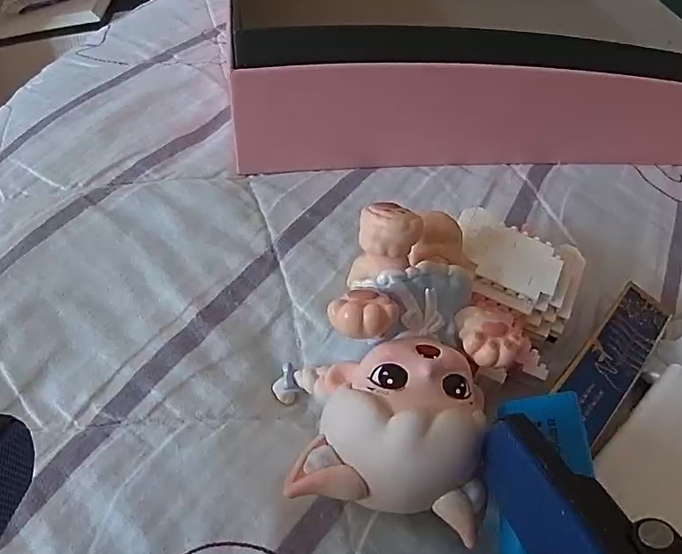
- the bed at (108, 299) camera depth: 6.2 inches
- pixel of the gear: not found
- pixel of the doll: (399, 432)
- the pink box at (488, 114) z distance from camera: 7.8 inches
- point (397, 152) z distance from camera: 8.1 inches
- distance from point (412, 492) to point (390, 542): 0.8 inches
